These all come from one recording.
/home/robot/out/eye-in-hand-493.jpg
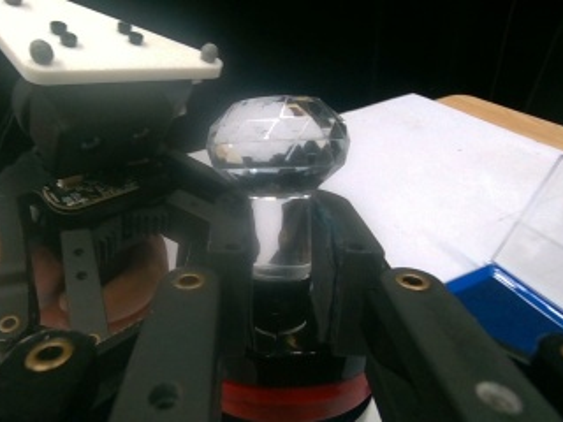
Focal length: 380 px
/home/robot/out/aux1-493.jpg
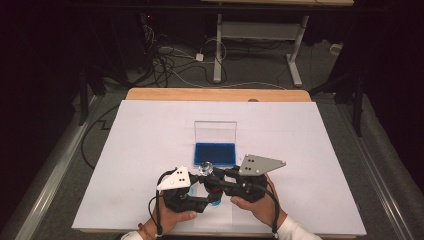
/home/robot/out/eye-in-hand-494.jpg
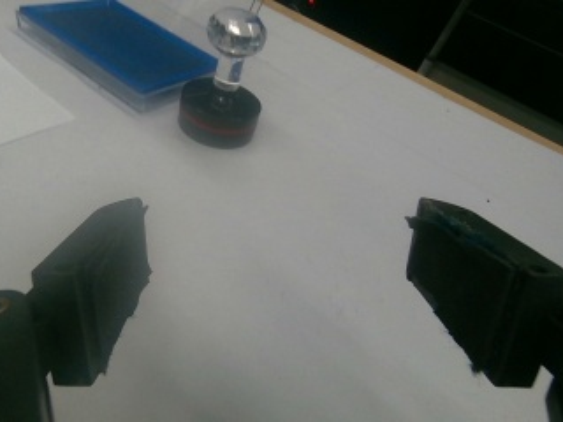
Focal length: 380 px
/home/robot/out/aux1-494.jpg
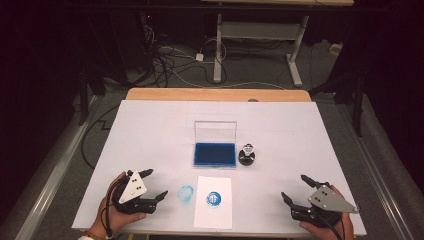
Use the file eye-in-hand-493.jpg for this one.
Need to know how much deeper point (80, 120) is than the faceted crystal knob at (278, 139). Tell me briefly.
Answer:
Point (80, 120) sits 2.9cm further back.
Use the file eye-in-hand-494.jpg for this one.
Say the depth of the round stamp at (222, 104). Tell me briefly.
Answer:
Maybe 23.5cm.
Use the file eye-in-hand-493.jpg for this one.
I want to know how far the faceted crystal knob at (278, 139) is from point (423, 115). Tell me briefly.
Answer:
Looks like 49.6cm.
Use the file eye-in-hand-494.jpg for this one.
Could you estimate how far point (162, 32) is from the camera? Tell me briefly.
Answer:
Approximately 30.4cm.
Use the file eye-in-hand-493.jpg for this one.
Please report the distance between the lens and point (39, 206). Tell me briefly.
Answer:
Looks like 12.6cm.
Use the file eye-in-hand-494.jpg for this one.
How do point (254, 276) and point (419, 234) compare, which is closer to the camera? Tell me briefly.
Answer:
Point (419, 234), I think.
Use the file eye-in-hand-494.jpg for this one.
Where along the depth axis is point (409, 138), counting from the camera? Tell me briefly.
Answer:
Approximately 33.5cm.
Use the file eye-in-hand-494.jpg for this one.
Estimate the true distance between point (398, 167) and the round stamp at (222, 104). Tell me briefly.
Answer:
roughly 14.1cm
